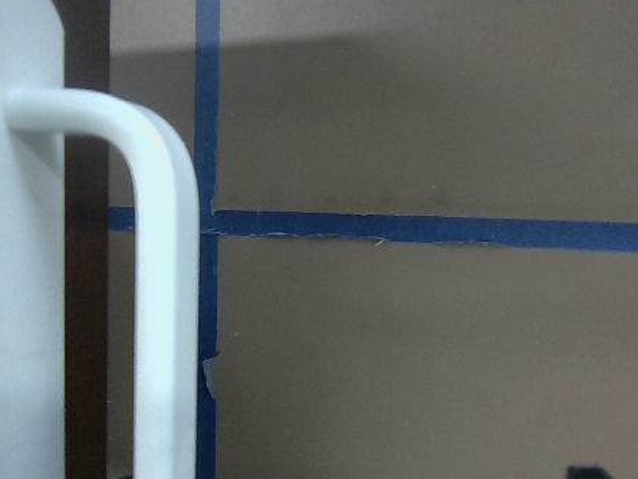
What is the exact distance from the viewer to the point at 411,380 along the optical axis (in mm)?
247

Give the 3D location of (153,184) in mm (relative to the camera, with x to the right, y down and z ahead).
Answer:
(-28, -9, 112)

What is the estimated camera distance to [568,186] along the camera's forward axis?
0.229 meters

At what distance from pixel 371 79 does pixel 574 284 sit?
4.02 inches

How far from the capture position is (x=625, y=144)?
0.224 m

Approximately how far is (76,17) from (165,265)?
0.057 meters

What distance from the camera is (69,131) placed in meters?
0.114

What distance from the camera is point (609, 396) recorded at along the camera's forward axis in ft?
0.752

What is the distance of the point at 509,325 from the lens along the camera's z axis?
0.777 ft

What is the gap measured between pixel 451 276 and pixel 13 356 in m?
0.161

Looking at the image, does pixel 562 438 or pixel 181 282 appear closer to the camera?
pixel 181 282

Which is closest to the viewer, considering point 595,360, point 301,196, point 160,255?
point 160,255

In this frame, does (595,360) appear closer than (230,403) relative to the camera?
Yes

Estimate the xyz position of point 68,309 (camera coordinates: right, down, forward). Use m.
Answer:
(-0.051, 0.014, 0.134)

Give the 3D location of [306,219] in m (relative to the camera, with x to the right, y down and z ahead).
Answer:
(-0.005, -0.008, 0.253)

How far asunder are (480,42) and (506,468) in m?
0.152

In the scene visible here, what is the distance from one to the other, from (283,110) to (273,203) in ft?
0.118

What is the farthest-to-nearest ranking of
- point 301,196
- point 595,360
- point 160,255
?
point 301,196
point 595,360
point 160,255

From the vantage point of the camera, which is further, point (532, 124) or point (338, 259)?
point (338, 259)

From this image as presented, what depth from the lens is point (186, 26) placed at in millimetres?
262

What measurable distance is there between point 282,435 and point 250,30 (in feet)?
0.517

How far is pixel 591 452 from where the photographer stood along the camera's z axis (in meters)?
0.232

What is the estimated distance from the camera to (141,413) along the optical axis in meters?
0.116
